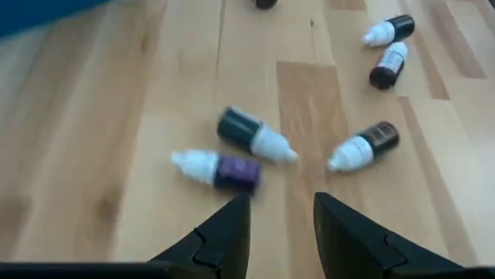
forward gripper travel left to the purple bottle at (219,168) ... 4.5 cm
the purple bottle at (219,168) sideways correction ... 2.9 cm left
